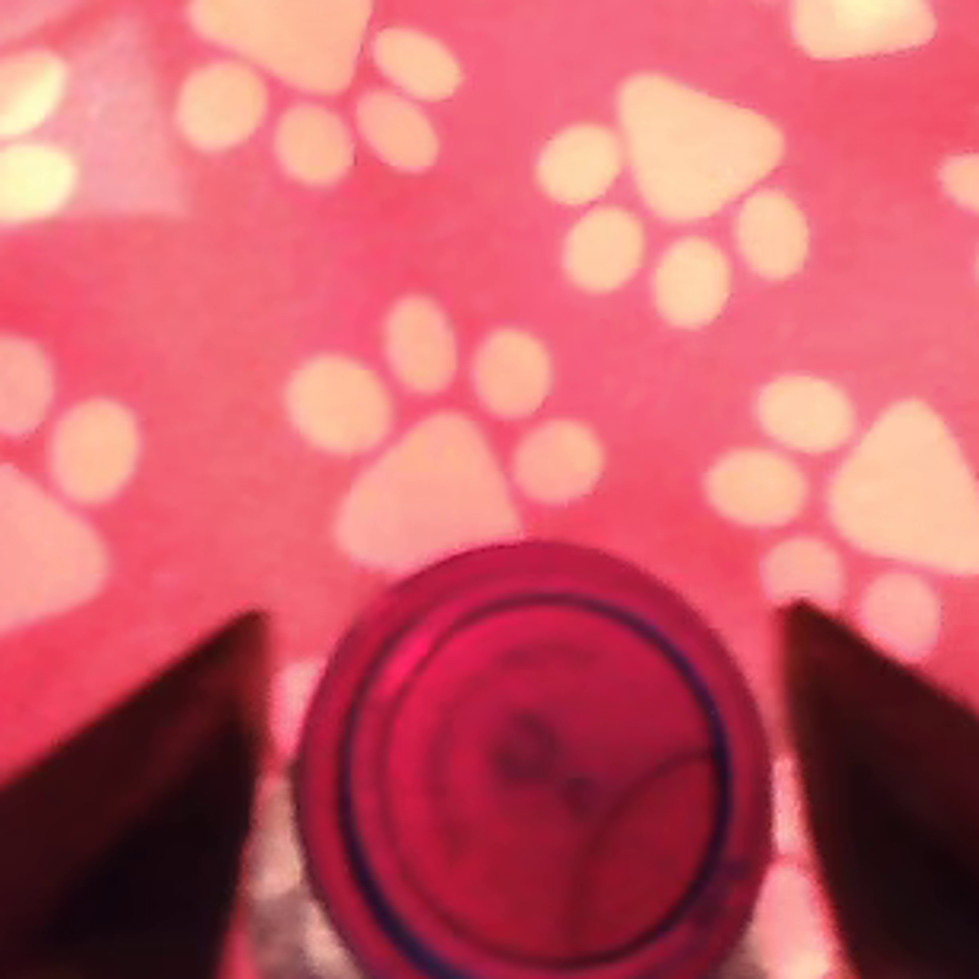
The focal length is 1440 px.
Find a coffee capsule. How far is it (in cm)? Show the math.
Position in the image: (534, 789)
Opposite edges: (302, 739), (763, 855)
Size in the image = sqrt((763 - 302)**2 + (855 - 739)**2) = 475 px
True size ~ 3.5 cm
Distance from the camera = focal length * true size / size in the image = 1440 * 3.5 / 475 = 10.6 cm
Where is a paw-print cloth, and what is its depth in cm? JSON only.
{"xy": [489, 33], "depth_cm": 17.5}
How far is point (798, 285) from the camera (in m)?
0.169
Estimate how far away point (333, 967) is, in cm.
13.5
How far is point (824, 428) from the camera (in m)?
0.163
